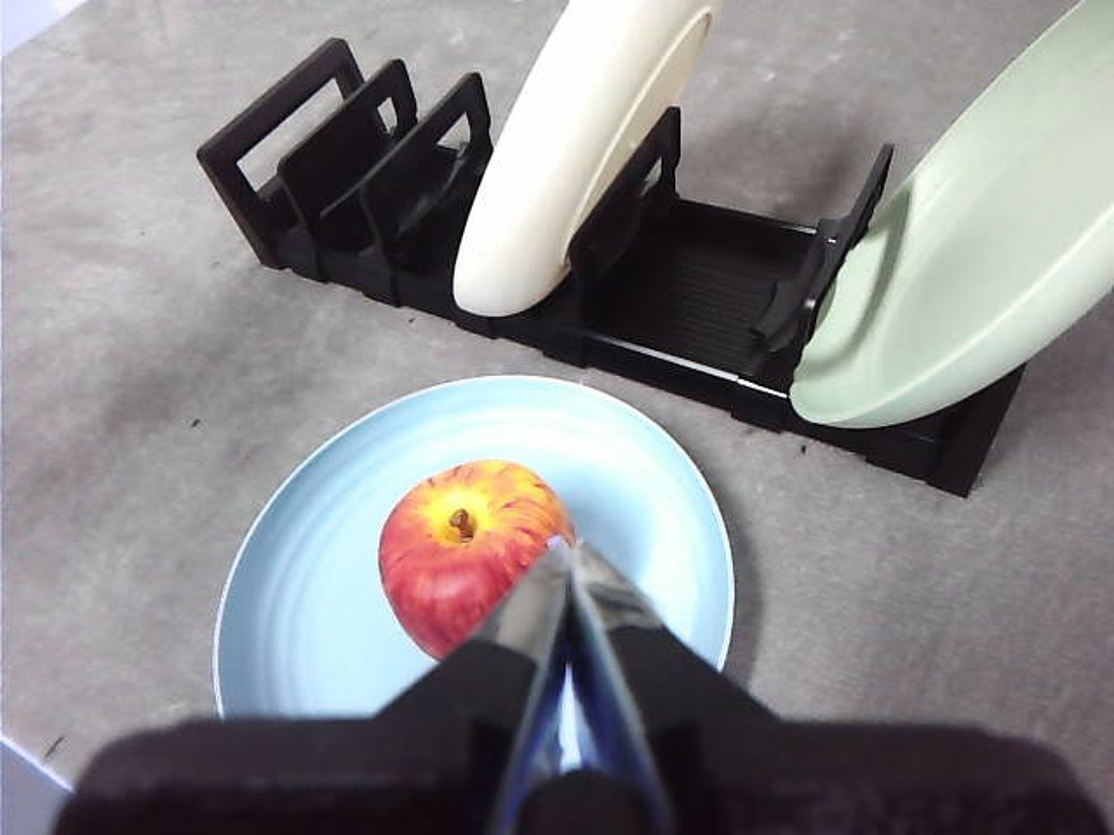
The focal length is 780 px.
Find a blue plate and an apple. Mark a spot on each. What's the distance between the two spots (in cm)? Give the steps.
Blue plate: pixel (310, 639), depth ~ 31.7 cm
Apple: pixel (474, 526), depth ~ 26.5 cm
Offset in the image plane ~ 8.9 cm
Depth offset = 31.7 - 26.5 = 5.2 cm
Distance = sqrt(offset in the image plane**2 + depth offset**2) = sqrt(8.9**2 + 5.2**2) = 10.3 cm
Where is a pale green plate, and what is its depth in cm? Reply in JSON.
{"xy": [987, 253], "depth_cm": 30.1}
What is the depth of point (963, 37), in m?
0.503
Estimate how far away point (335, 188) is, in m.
0.438
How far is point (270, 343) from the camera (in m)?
0.430
